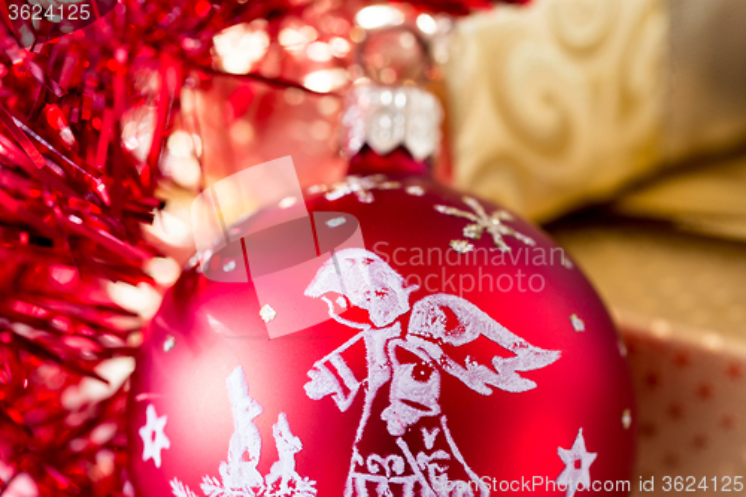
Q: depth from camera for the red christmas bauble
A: The red christmas bauble sits about 4.8 in away.
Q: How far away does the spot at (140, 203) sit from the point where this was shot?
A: Maybe 5.0 in.
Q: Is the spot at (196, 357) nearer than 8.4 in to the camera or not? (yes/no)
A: Yes.
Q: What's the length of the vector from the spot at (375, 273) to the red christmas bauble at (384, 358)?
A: Around 0.5 in.
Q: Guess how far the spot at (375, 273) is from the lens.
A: The spot at (375, 273) sits about 5.0 in away.
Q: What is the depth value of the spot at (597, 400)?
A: Roughly 5.2 in.
